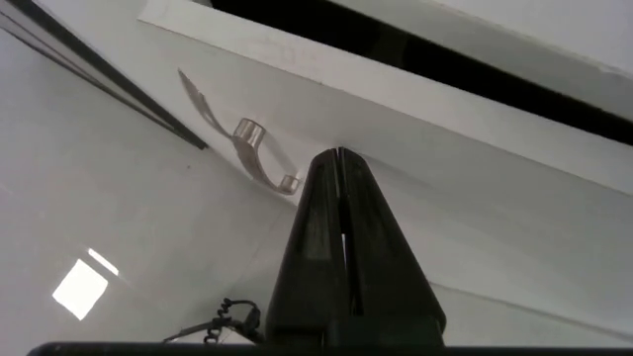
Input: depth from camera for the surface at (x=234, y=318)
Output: 0.799 metres
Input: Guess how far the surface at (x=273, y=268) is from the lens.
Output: 0.790 metres
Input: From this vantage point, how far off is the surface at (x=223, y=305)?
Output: 0.789 metres
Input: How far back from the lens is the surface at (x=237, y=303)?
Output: 0.792 metres
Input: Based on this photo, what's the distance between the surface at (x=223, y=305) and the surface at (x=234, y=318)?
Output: 0.048 metres
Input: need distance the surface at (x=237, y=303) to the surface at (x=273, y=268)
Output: 0.124 metres
